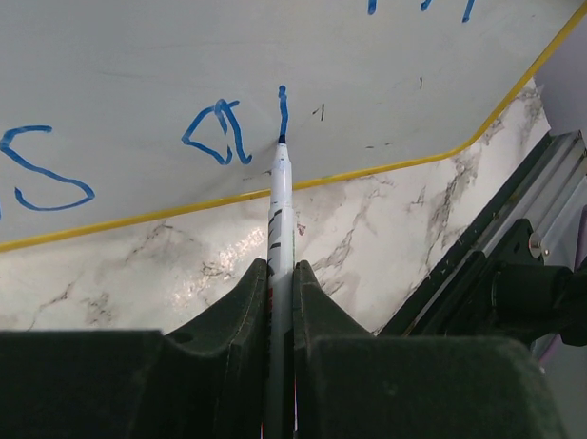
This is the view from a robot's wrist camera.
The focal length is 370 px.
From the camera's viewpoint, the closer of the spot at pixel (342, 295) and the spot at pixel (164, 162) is the spot at pixel (164, 162).
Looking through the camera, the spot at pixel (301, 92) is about 131 millimeters away.
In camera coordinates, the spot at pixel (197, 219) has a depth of 217 millimeters.
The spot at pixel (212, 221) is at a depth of 222 millimeters.
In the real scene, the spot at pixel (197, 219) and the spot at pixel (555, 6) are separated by 192 millimeters, point to point.
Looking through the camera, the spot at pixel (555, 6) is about 141 millimeters away.
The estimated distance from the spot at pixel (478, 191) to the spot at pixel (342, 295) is 208 millimeters.
